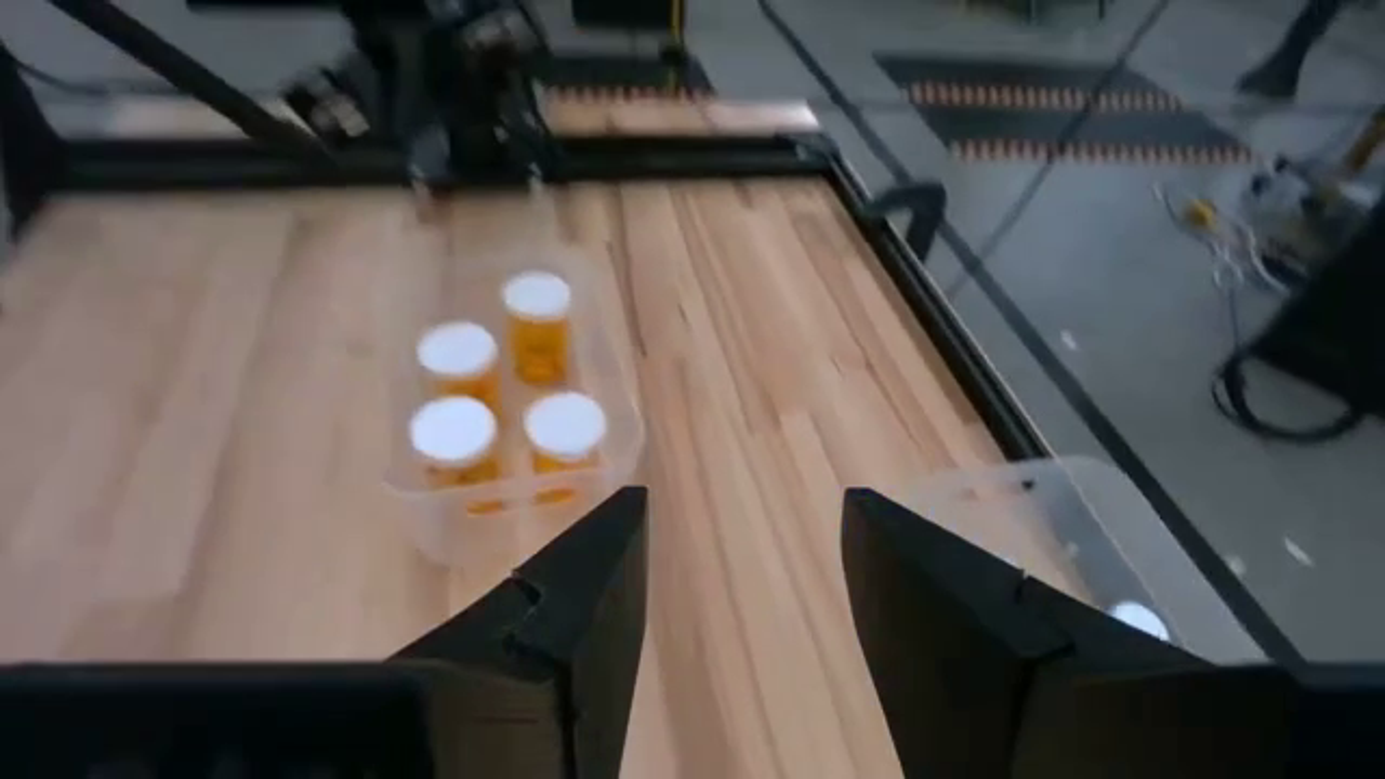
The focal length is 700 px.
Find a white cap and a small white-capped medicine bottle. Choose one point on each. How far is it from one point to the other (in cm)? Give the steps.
White cap: at (565, 418), depth ~ 39.1 cm
Small white-capped medicine bottle: at (535, 293), depth ~ 46.4 cm
Offset in the image plane ~ 8.7 cm
Depth offset = 46.4 - 39.1 = 7.3 cm
Total distance = sqrt(offset in the image plane**2 + depth offset**2) = sqrt(8.7**2 + 7.3**2) = 11.4 cm
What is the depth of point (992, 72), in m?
3.25
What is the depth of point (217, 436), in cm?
43.6
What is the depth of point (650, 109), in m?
0.82
